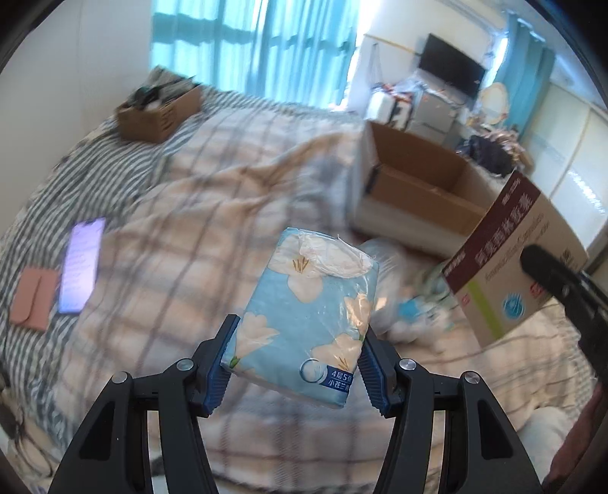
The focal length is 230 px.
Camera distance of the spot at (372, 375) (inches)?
It's about 3.1 inches away.
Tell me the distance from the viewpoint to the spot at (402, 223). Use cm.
Roughly 25.8 centimeters.
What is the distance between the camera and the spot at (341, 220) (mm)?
Estimated at 302 millimeters.
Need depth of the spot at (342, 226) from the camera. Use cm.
The depth is 29.8 centimeters.
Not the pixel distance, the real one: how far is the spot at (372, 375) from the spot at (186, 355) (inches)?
roughly 6.3 inches
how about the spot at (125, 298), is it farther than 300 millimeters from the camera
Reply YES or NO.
NO.
